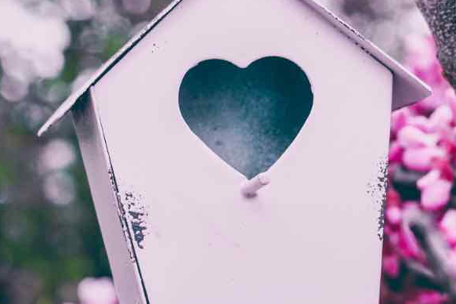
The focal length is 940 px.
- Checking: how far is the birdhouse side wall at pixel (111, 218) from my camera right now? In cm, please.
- 24.1 centimetres
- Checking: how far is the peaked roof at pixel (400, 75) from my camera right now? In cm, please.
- 25.5 centimetres
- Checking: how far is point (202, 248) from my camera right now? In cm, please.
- 23.0 centimetres
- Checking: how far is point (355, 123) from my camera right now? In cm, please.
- 24.8 centimetres
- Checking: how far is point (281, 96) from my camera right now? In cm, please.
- 28.2 centimetres
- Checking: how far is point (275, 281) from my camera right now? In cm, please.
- 23.6 centimetres
